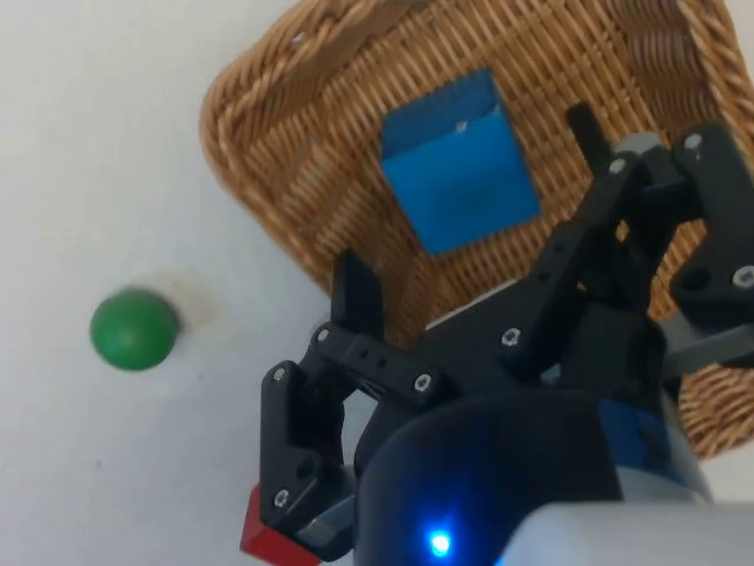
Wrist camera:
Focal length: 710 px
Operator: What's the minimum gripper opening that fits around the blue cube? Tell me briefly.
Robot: Maybe 2 inches.
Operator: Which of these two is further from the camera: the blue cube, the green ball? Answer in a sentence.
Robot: My answer is the green ball.
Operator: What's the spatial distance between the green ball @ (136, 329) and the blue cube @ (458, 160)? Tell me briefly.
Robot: ~8 inches
